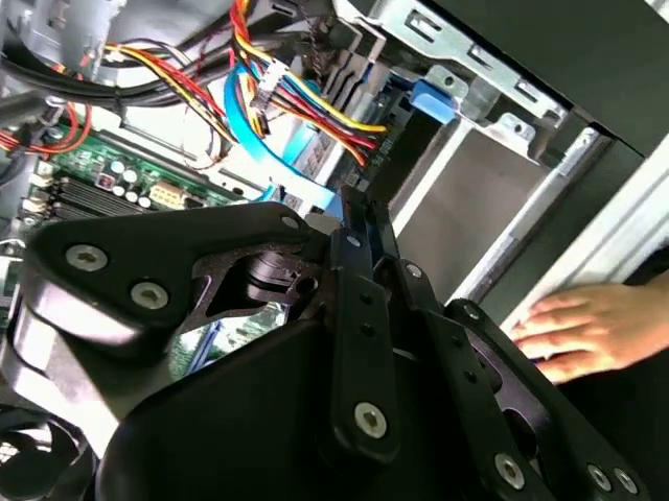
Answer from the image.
- depth of the disk near (x=418, y=120): 16 cm
- deeper of pixel (x=487, y=222) and pixel (x=124, y=382): pixel (x=487, y=222)
- straight-line distance the disk near (x=418, y=120) to pixel (x=176, y=82): 13 cm
- range to pixel (x=400, y=385): 9 cm
